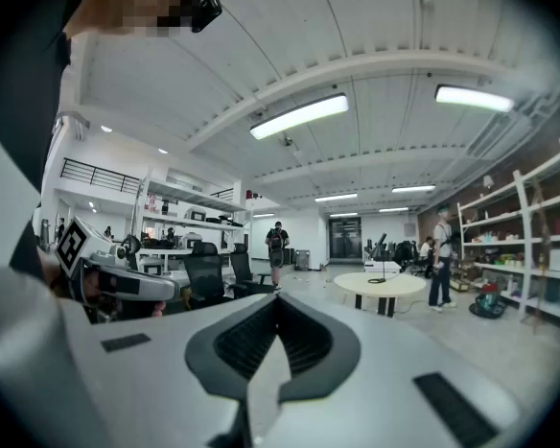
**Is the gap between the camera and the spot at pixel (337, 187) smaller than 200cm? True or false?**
false

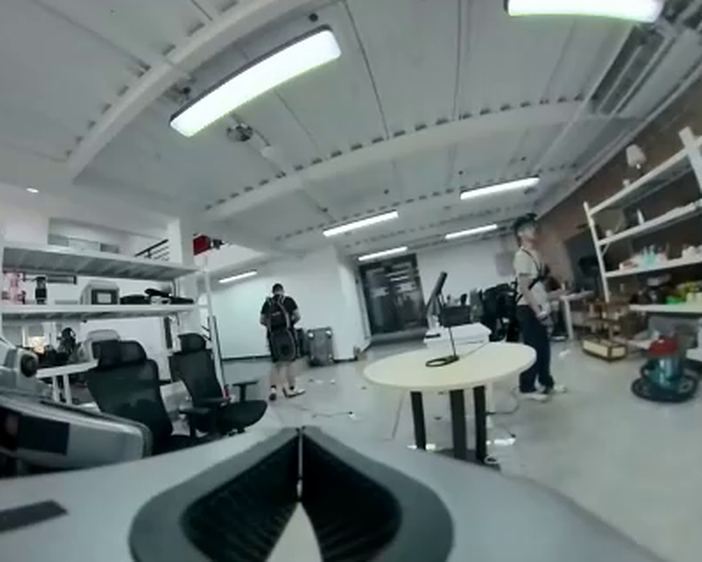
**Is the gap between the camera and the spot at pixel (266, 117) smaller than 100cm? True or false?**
false

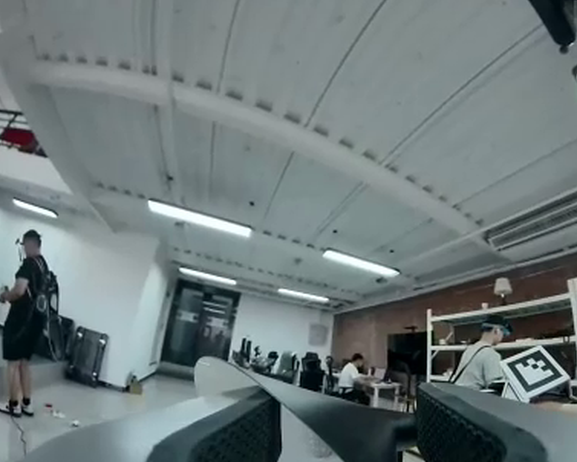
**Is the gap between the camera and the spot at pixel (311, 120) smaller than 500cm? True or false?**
true

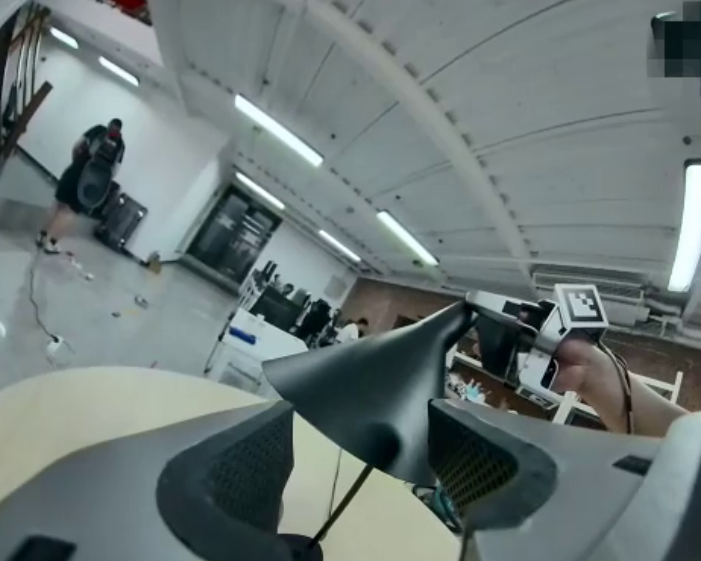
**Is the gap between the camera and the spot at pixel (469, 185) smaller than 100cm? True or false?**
false

